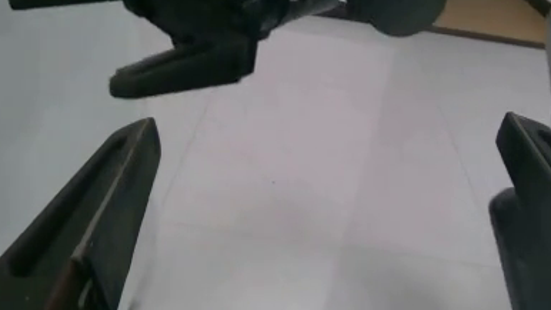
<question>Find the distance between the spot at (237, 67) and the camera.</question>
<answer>Close to 0.274m.</answer>
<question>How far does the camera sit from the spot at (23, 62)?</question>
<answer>Depth: 0.390m.</answer>
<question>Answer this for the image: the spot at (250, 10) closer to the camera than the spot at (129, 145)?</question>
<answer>no</answer>
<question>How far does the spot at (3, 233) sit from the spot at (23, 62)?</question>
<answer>Best guess: 0.146m.</answer>
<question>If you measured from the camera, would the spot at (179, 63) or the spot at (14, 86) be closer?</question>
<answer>It looks like the spot at (179, 63) is nearer.</answer>
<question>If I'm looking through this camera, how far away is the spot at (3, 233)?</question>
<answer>It's about 0.406m away.</answer>
